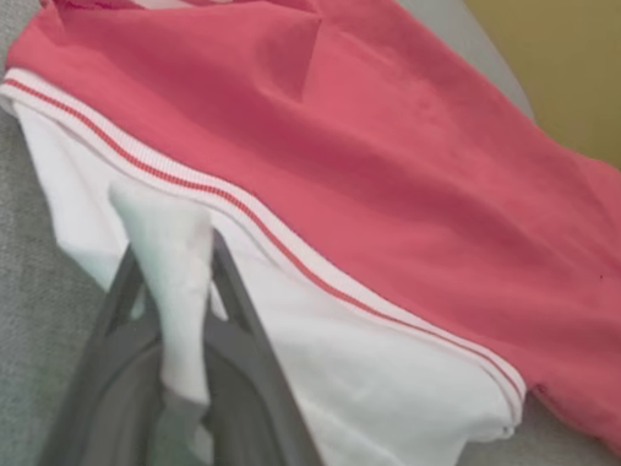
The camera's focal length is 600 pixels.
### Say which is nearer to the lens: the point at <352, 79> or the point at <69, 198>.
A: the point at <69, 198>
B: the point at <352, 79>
A

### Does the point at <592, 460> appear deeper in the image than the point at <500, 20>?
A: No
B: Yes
A

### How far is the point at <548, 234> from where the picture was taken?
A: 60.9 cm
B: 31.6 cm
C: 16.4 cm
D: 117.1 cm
B

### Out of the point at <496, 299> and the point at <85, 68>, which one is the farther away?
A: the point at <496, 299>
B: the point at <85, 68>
A

